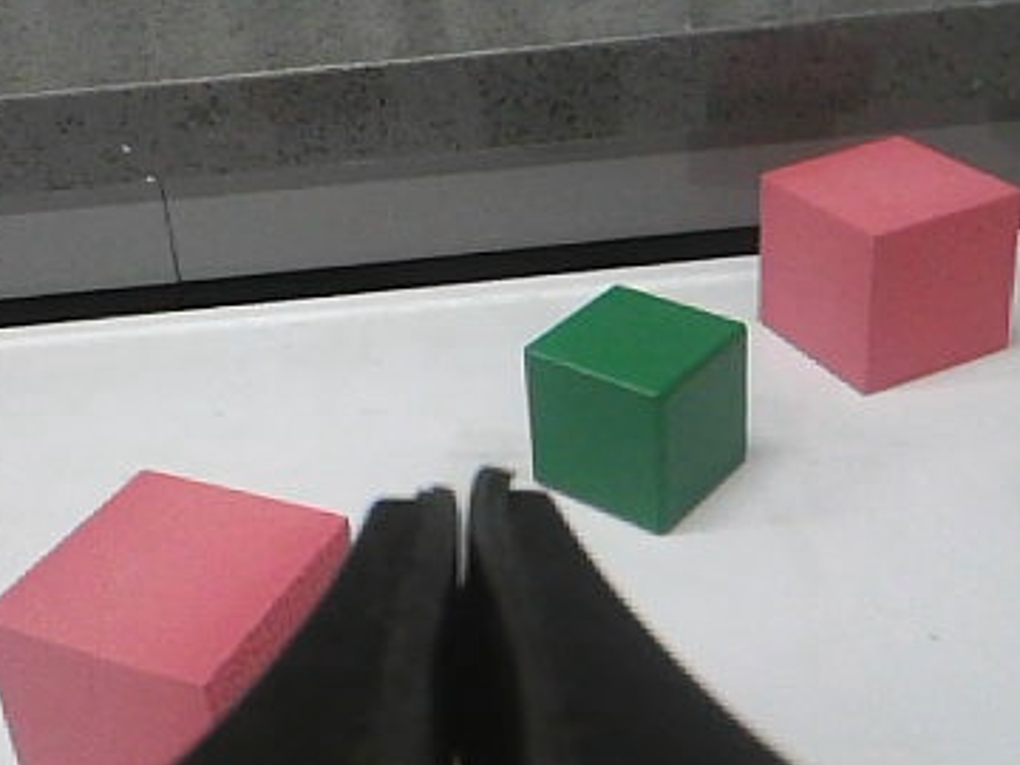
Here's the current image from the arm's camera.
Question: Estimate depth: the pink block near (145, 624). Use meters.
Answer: Its depth is about 0.302 m.

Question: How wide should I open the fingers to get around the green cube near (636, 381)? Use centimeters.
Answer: Around 6.6 cm, I'd say.

